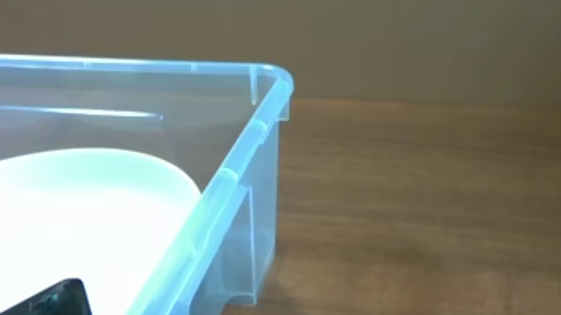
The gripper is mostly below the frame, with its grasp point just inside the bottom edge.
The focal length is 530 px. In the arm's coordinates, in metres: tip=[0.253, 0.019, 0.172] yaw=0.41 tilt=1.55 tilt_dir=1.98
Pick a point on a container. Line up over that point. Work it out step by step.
Container: pixel (2, 107)
Where the gripper would land: below the image
Offset right in the image: about -0.263 m
Offset up in the image: about 0.277 m
Image right, in the arm's axes = (cos(yaw), sin(yaw)) = (cos(0.41), sin(0.41)) = (0.917, 0.399)
Image up, in the arm's axes = (-sin(yaw), cos(yaw)) = (-0.399, 0.917)
Move = offset right * image right + offset up * image up = -0.263 * (0.917, 0.399) + 0.277 * (-0.399, 0.917) = (-0.352, 0.149) m
Goal = tip + move = (0.253, 0.019) + (-0.352, 0.149) = (-0.099, 0.168) m
Length of the move = sqrt((-0.352)^2 + 0.149^2) = 0.382 m
Lined up already (within 0.02 m)? 0.382 >= 0.02, so no
